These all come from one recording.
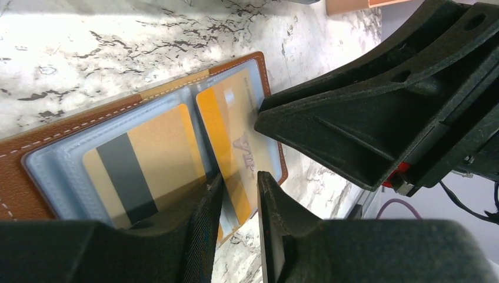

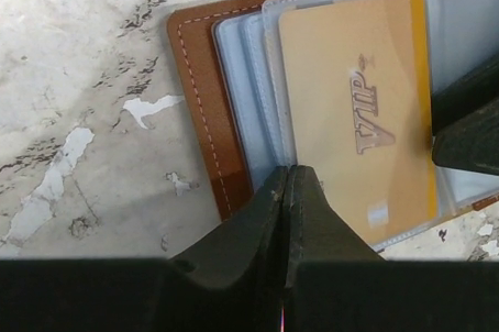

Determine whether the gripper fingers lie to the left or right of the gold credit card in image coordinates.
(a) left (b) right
(a) left
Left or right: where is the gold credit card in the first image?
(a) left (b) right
(a) left
